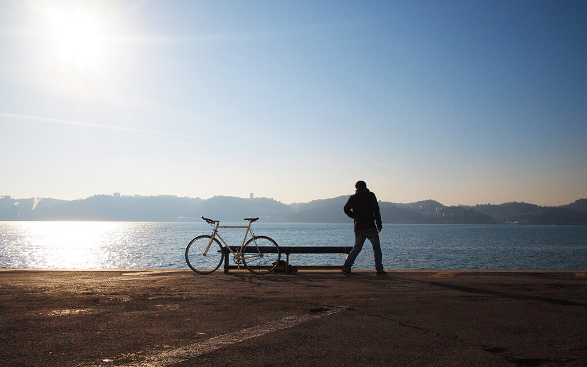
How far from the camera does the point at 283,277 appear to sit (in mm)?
10133

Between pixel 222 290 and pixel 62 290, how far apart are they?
113 inches

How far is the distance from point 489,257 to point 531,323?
48.9 metres

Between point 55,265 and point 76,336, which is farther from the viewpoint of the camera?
point 55,265

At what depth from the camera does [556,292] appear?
777 cm

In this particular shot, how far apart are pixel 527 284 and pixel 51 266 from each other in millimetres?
45950

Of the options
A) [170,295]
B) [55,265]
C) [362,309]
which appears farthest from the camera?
[55,265]

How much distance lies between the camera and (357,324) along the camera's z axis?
17.0 feet

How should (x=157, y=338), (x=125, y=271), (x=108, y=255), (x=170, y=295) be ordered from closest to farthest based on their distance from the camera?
(x=157, y=338)
(x=170, y=295)
(x=125, y=271)
(x=108, y=255)

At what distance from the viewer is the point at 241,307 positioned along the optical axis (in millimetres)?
6219

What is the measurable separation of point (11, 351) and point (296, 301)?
388 centimetres

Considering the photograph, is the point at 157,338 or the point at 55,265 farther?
the point at 55,265

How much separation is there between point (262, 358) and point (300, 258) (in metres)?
32.3

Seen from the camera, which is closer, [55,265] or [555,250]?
[55,265]

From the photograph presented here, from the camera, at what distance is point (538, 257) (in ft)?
167

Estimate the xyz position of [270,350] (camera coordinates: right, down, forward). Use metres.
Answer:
(-0.23, 1.66, 4.09)

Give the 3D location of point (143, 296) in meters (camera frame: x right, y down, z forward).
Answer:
(-2.56, 1.92, 7.02)

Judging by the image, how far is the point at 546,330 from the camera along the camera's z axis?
496cm

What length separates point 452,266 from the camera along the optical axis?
124ft

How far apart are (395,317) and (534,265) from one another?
43169mm

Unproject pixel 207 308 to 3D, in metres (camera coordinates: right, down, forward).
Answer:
(-1.27, 1.85, 6.09)

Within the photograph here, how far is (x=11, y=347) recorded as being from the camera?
4129 mm

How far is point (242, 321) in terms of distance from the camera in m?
5.34
